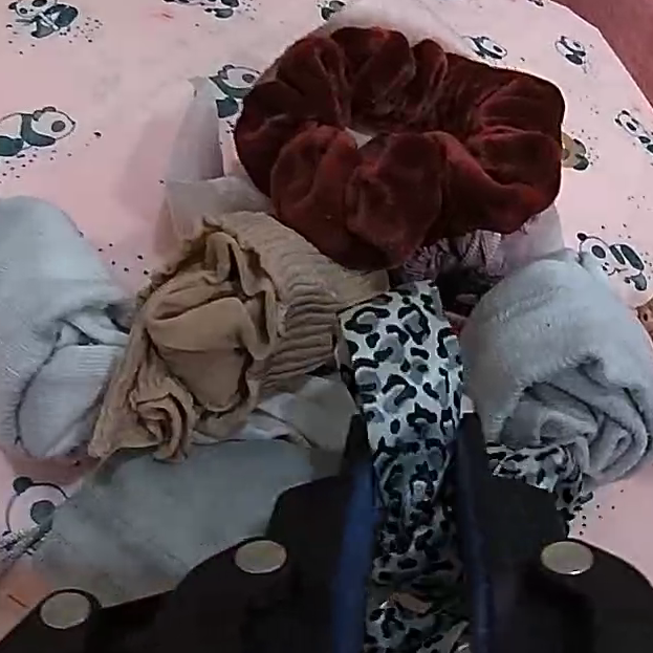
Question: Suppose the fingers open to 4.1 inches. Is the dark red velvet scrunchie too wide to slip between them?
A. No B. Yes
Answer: A

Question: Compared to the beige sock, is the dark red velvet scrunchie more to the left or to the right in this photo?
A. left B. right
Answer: B

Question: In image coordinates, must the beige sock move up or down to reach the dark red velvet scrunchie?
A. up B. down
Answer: A

